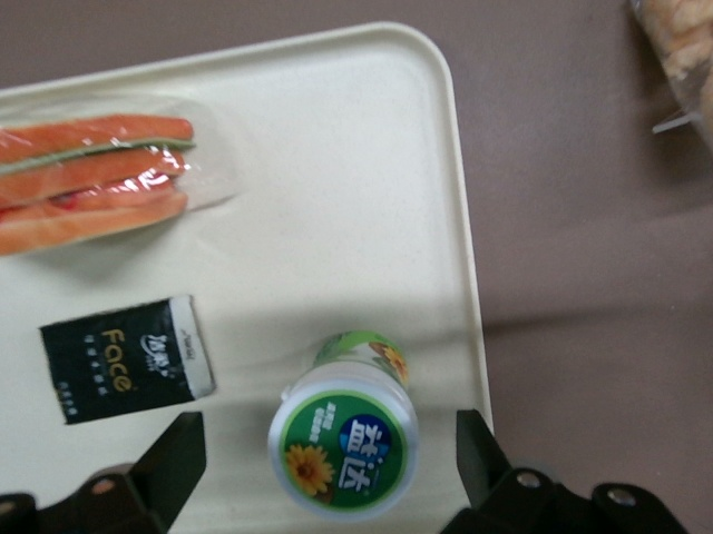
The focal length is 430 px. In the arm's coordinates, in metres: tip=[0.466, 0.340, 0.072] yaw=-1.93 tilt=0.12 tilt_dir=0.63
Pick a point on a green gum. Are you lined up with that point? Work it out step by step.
Green gum: pixel (343, 437)
Where the gripper would land: (334, 414)
Gap right in the image ≈ 0.004 m
Gap up in the image ≈ -0.005 m
Image right, in the arm's axes = (cos(yaw), sin(yaw)) = (cos(-1.93), sin(-1.93)) = (-0.352, -0.936)
Image up, in the arm's axes = (-sin(yaw), cos(yaw)) = (0.936, -0.352)
Move = gap right · image right + gap up · image up = 0.004 · (-0.352, -0.936) + (-0.005) · (0.936, -0.352) = (-0.006, -0.002) m
New position = tip + move = (0.466, 0.340) + (-0.006, -0.002) = (0.460, 0.338) m
Length of the move = √((-0.006)² + (-0.002)²) = 0.006 m
Lined up (within 0.02 m)? 0.006 < 0.02, so yes
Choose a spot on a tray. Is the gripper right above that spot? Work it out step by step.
Tray: pixel (446, 167)
Where the gripper would land: (334, 414)
Gap right in the image ≈ 0.047 m
Gap up in the image ≈ 0.100 m
Image right, in the arm's axes = (cos(yaw), sin(yaw)) = (cos(-1.93), sin(-1.93)) = (-0.352, -0.936)
Image up, in the arm's axes = (-sin(yaw), cos(yaw)) = (0.936, -0.352)
Move = gap right · image right + gap up · image up = 0.047 · (-0.352, -0.936) + 0.100 · (0.936, -0.352) = (0.077, -0.079) m
New position = tip + move = (0.466, 0.340) + (0.077, -0.079) = (0.543, 0.261) m
Length of the move = √(0.077² + (-0.079)²) = 0.110 m
Lined up (within 0.02 m)? 0.110 ≥ 0.02, so no
